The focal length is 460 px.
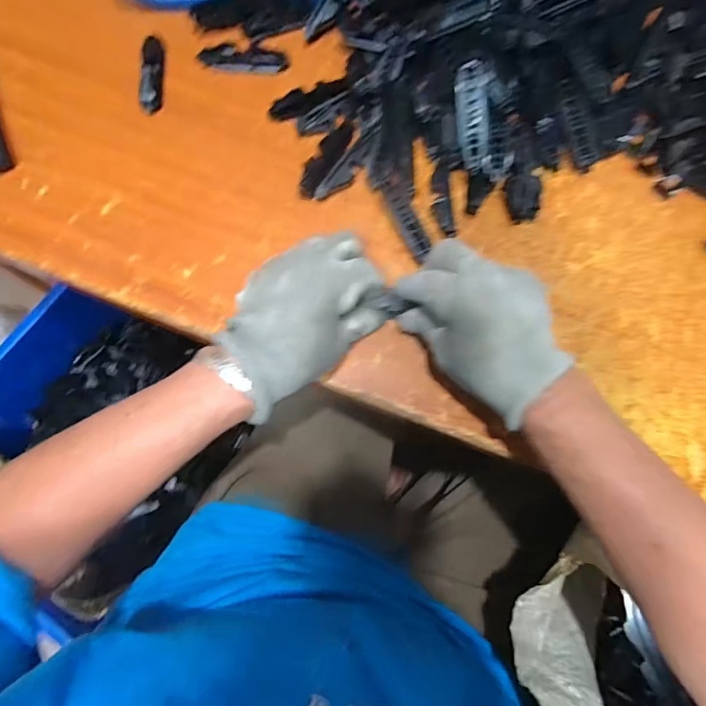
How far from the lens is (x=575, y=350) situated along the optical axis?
0.37 metres

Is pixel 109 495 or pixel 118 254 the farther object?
pixel 118 254

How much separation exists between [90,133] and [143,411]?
0.28 metres

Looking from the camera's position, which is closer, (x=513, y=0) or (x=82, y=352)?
(x=513, y=0)

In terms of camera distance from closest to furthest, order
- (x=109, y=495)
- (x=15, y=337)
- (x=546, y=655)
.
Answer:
1. (x=109, y=495)
2. (x=546, y=655)
3. (x=15, y=337)

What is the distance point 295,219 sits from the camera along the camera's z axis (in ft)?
1.29

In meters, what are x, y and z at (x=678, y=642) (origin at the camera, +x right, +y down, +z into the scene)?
(0.175, 0.155, 0.248)

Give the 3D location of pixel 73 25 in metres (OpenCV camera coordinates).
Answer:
(-0.269, -0.314, 0.445)

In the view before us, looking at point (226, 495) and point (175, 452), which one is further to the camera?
point (226, 495)

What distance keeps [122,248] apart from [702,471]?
491 mm

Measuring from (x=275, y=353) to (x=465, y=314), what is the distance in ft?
0.40

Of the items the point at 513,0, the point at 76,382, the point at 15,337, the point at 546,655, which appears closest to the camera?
the point at 546,655

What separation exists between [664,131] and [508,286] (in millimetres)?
259

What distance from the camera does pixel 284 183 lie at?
0.40m

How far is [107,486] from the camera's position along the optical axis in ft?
0.91

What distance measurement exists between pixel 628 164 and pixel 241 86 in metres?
0.36

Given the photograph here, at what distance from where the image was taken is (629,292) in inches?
15.15

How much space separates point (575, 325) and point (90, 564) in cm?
67.3

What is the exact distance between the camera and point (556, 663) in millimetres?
351

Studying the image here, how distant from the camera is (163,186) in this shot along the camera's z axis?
406 millimetres

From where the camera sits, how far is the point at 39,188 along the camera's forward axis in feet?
1.29

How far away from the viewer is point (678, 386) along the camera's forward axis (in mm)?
368

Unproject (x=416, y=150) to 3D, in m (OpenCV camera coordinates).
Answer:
(0.057, -0.181, 0.414)
